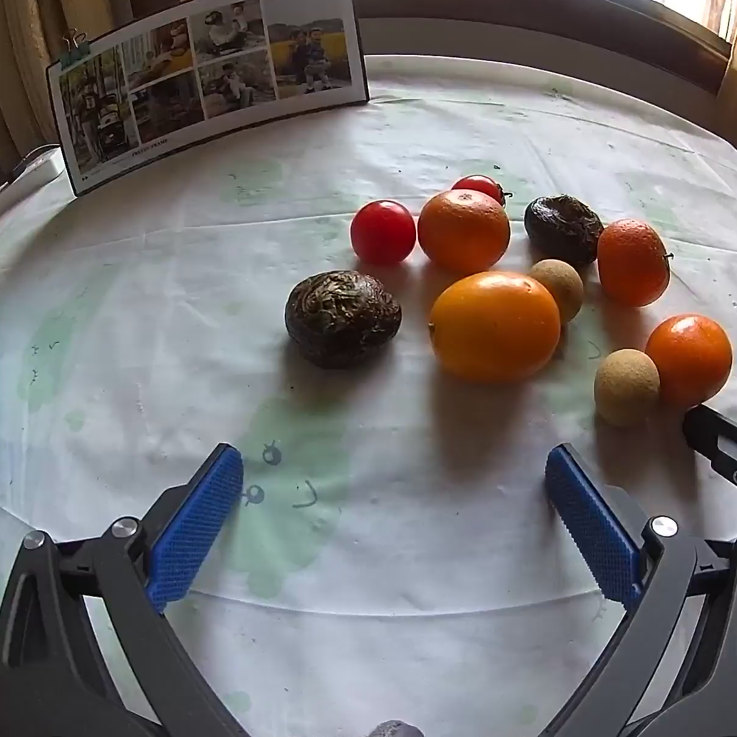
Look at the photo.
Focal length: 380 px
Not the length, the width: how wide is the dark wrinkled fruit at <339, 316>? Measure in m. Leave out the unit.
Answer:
0.036
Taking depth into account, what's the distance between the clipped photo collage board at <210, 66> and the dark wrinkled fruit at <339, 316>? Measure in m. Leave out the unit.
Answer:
0.286
